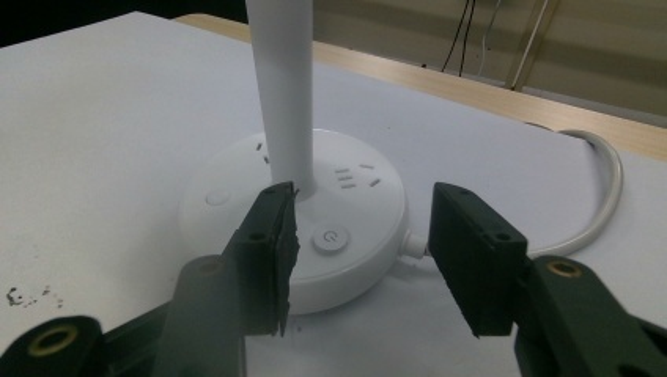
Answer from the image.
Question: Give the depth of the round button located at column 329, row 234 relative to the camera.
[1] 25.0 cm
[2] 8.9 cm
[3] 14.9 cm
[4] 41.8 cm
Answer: [3]

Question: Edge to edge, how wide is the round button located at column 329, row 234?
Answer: 1.5 cm

